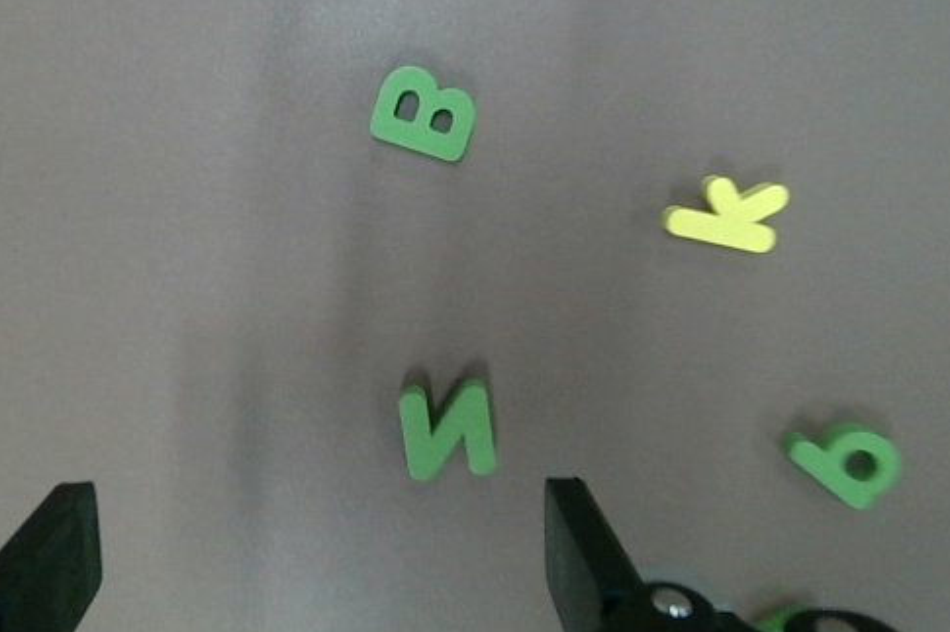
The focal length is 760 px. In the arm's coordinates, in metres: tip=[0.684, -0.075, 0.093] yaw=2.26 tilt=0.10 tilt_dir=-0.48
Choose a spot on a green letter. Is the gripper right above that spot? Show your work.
Green letter: at (467, 419)
Spot straight below the gripper: (362, 350)
Offset right in the picture ≈ 0.035 m
Offset up in the picture ≈ -0.022 m
Picture right, in the arm's axes = (cos(yaw), sin(yaw)) = (cos(2.26), sin(2.26)) = (-0.636, 0.772)
Picture up, in the arm's axes = (-sin(yaw), cos(yaw)) = (-0.772, -0.636)
Move = offset right · picture right + offset up · picture up = 0.035 · (-0.636, 0.772) + (-0.022) · (-0.772, -0.636) = (-0.005, 0.041) m
Target = tip + move = (0.684, -0.075) + (-0.005, 0.041) = (0.679, -0.034) m
Length of the move = √((-0.005)² + 0.041²) = 0.041 m
Lined up (within 0.02 m)? 0.041 ≥ 0.02, so no
